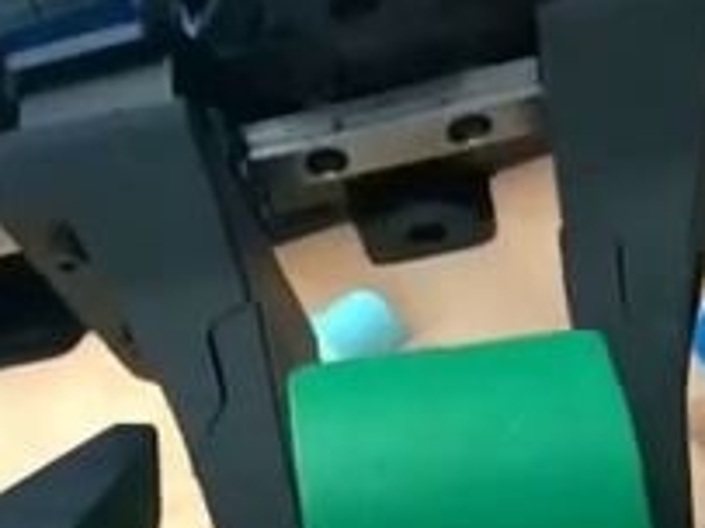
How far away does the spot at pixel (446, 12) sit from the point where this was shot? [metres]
I'd say 0.149 m.

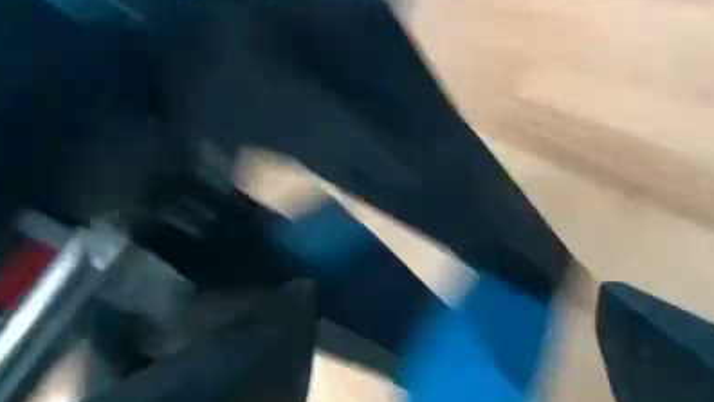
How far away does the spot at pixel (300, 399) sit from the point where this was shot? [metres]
I'd say 0.085 m.

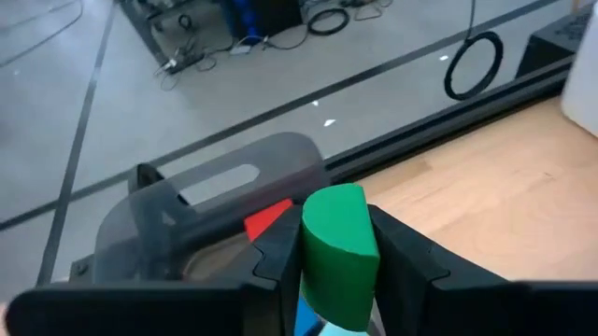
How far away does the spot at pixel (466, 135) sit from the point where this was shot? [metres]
I'd say 0.256 m.

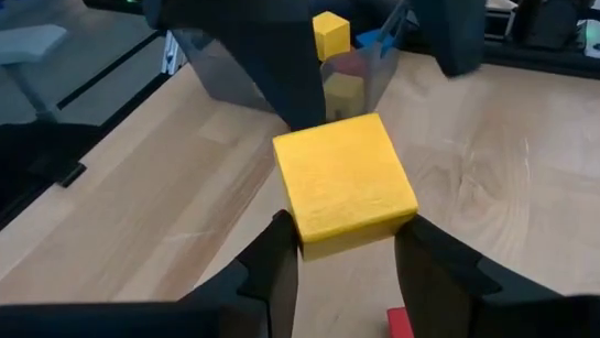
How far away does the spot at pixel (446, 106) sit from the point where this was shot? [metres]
I'd say 0.317 m.

